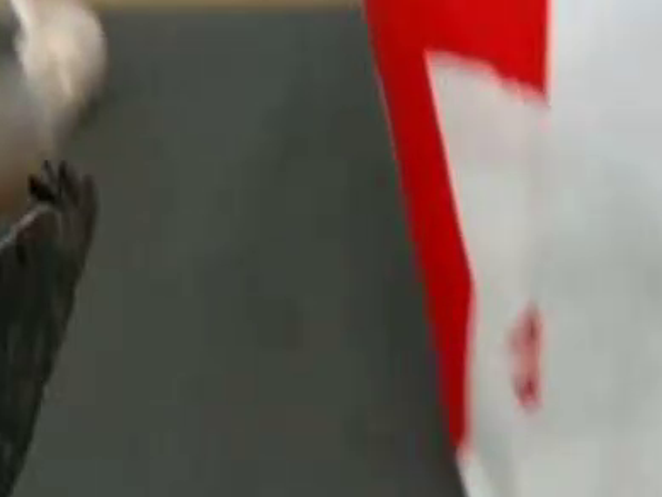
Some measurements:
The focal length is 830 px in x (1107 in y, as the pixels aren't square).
1. how far apart the spot at [516, 220] and the spot at [165, 118]
(in inches)
12.7
2. Order the spot at [504, 45] and the spot at [225, 291] by distance to the camera: which is closest?
spot at [504, 45]
3. How far is the spot at [225, 291] from the spot at [485, 273] in inches?
7.1
4. Please compute the straight-line distance between the spot at [463, 165] and the spot at [596, 409]. (in inches)
2.3
5. What is the distance between the camera and the spot at [463, 165] in inches?
8.5
